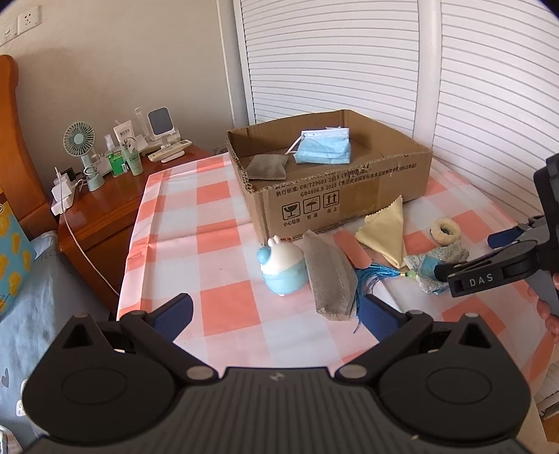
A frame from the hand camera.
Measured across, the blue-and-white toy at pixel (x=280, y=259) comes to 0.040m.
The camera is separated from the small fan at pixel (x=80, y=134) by 0.543m.
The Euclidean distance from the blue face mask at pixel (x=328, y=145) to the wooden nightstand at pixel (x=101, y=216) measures 0.515m.
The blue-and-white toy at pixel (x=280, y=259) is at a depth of 0.229m.
